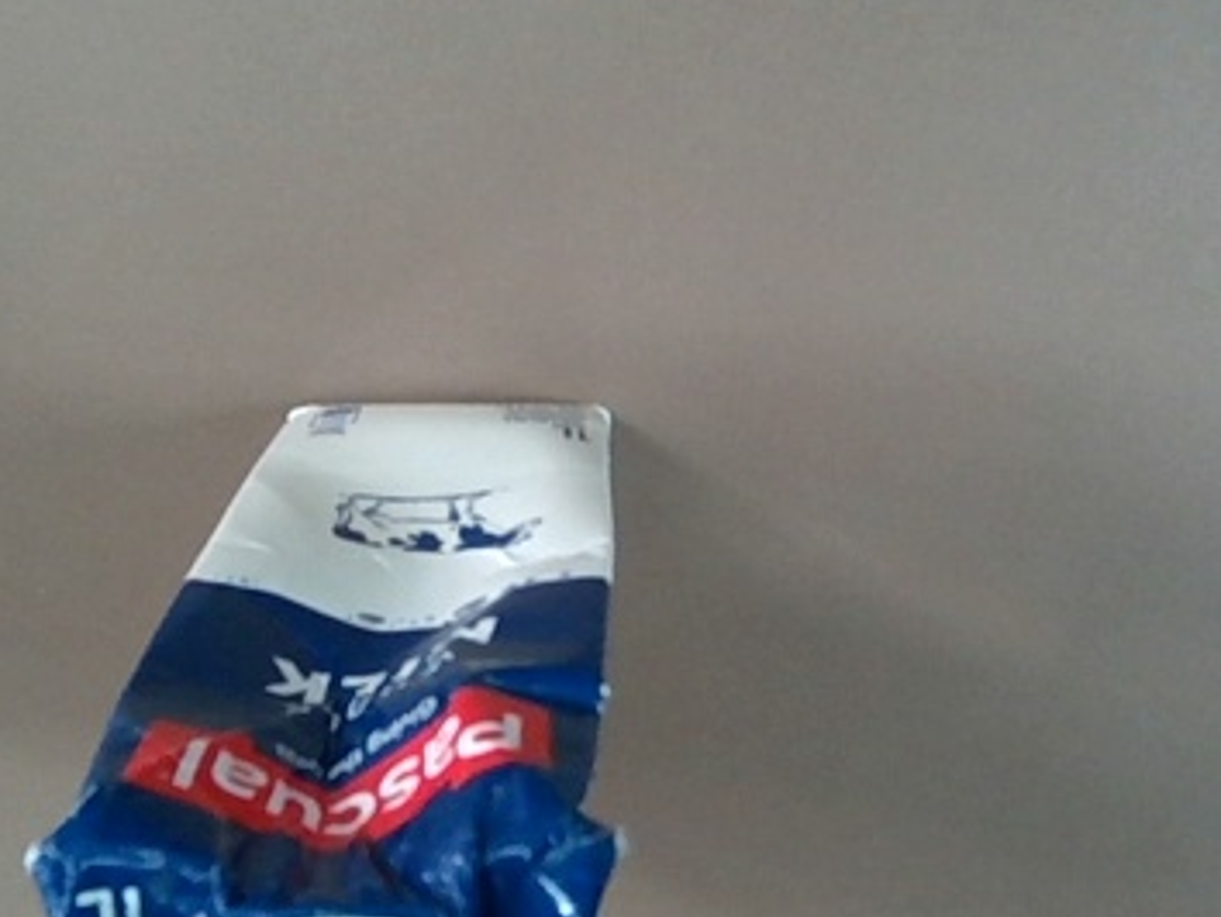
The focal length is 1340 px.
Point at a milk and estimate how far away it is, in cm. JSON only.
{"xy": [367, 711], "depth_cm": 18.1}
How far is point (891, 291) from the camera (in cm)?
30.0
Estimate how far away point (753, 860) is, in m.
0.345
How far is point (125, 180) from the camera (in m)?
0.293
